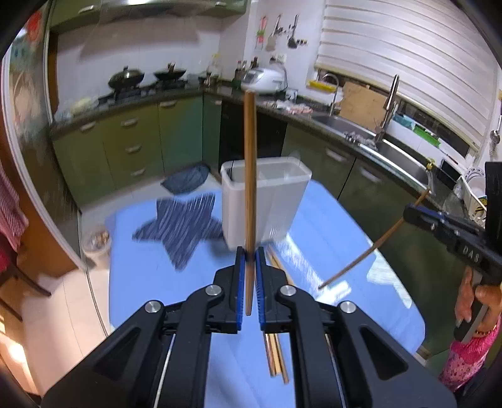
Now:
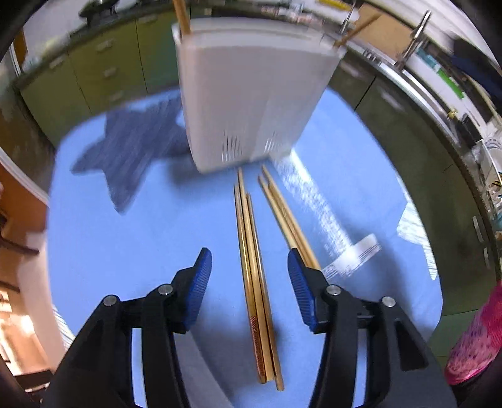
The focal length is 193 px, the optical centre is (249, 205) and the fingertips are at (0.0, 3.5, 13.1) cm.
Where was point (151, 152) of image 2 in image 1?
[197, 234]
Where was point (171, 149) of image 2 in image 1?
[210, 233]
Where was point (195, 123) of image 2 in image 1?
[233, 226]
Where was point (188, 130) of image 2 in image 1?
[226, 227]
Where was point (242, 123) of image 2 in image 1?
[257, 221]
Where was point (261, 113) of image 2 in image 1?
[267, 216]
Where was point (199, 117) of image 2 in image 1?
[235, 223]
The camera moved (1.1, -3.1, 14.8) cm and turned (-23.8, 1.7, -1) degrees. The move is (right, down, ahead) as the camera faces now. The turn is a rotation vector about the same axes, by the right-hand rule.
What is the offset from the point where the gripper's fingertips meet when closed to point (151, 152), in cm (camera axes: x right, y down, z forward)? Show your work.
In image 1: (197, 234)
Lens distortion: too large to triangulate
Depth ≈ 23.0 cm
Right of the camera ≈ -13.1 cm
Down from the camera ≈ -7.3 cm
From the fingertips = (right, down, depth) - fingertips = (-13.1, -7.3, 23.0) - (0.0, 3.5, 13.1) = (-13.1, -10.8, 9.9) cm
Between the fingers? no
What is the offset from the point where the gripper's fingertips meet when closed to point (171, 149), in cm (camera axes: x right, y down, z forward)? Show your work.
In image 1: (210, 233)
Lens distortion: too large to triangulate
Depth ≈ 23.5 cm
Right of the camera ≈ -10.3 cm
Down from the camera ≈ -7.5 cm
From the fingertips = (right, down, depth) - fingertips = (-10.3, -7.5, 23.5) - (0.0, 3.5, 13.1) = (-10.3, -11.0, 10.4) cm
Between the fingers? no
